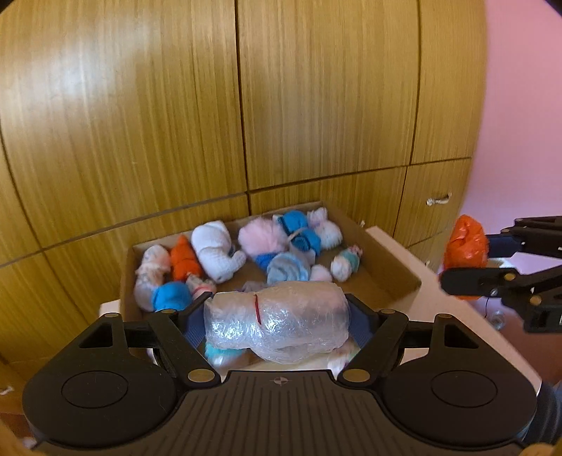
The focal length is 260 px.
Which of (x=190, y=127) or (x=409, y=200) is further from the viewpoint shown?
(x=409, y=200)

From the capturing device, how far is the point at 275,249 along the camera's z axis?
341 mm

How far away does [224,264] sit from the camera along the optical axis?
1.031 ft

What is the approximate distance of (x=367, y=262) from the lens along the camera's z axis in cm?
33.4

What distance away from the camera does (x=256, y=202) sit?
38.4 centimetres

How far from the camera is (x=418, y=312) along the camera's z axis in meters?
0.276

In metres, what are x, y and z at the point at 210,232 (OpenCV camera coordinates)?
(-0.095, -0.007, 0.337)

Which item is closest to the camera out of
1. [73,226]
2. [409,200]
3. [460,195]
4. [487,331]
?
[487,331]

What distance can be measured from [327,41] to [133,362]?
0.388 meters

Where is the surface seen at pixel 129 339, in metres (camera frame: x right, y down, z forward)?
(-0.057, 0.038, 0.080)

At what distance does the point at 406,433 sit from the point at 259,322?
0.278 ft

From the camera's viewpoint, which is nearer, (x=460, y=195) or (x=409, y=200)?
(x=409, y=200)

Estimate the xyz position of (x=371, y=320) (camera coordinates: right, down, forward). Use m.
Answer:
(0.036, 0.034, 0.099)

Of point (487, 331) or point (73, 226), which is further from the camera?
point (73, 226)

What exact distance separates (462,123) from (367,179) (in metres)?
0.322

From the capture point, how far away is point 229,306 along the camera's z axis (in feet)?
0.388

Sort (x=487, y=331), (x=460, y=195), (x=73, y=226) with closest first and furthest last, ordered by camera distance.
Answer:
(x=487, y=331) < (x=73, y=226) < (x=460, y=195)

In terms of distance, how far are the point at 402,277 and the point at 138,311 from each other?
315 mm

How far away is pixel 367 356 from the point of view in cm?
6.7

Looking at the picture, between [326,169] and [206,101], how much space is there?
21.0 cm

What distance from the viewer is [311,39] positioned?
0.883 feet

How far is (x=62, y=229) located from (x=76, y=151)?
0.386ft

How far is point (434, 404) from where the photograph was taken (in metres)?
0.044
